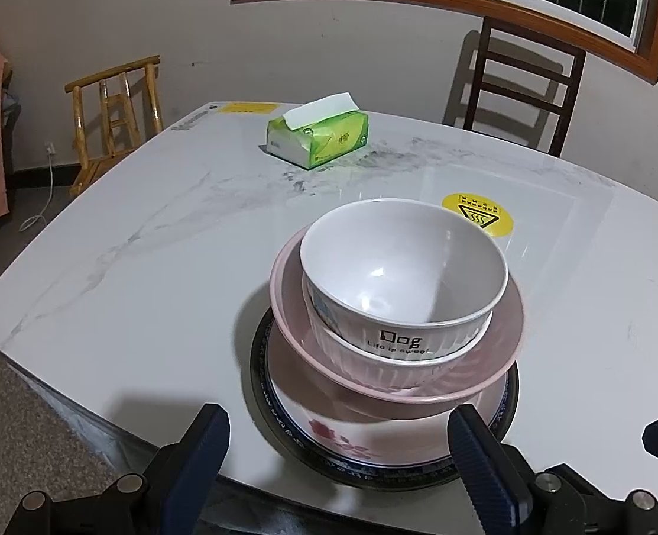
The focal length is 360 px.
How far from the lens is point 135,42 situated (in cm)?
116.8

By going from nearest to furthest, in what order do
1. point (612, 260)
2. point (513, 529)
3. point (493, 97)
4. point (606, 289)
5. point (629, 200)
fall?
point (513, 529)
point (606, 289)
point (612, 260)
point (629, 200)
point (493, 97)

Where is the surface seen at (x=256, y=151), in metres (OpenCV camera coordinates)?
(-0.117, -0.191, 0.565)

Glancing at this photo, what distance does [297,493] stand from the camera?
20.4 cm

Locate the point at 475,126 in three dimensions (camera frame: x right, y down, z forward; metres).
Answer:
(0.516, -0.520, 1.167)

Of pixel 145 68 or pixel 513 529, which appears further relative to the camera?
pixel 145 68

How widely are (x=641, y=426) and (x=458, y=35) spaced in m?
1.191

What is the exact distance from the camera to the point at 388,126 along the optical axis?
656 mm

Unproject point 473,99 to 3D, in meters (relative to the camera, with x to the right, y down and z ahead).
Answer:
(0.449, -0.549, 1.010)

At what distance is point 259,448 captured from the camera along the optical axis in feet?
0.745

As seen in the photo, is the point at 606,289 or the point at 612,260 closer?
the point at 606,289

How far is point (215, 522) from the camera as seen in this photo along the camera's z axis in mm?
255

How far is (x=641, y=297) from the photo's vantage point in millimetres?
345

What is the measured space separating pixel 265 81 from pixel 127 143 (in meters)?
0.674

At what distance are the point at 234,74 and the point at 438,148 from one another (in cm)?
99.4

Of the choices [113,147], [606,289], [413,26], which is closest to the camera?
[606,289]

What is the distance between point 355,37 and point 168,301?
1124 mm

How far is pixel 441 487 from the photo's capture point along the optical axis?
205 millimetres

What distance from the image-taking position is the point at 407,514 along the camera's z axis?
0.193 meters

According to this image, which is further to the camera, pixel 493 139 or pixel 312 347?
pixel 493 139

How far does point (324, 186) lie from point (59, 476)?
0.976 m

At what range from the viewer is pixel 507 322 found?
195mm

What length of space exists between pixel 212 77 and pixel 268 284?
4.101 ft
